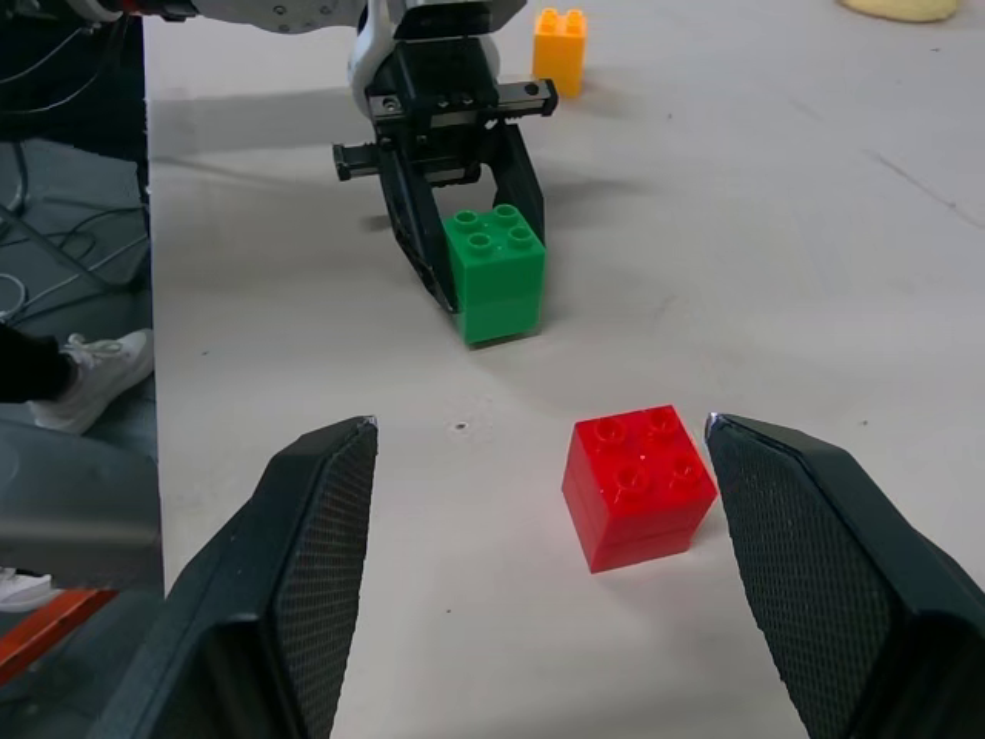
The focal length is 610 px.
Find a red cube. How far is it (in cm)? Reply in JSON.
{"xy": [639, 485], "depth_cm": 16.0}
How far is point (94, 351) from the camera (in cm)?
111.0
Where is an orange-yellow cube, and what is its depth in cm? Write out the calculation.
Location: (559, 46)
Endpoints: (533, 53), (584, 53)
Apparent size = 584 - 533 = 51 px
Actual size: about 3.0 cm
Depth = focal length * actual size / apparent size = 610 * 3.0 / 51 = 35.9 cm
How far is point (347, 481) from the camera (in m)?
0.084
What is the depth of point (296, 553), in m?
0.064
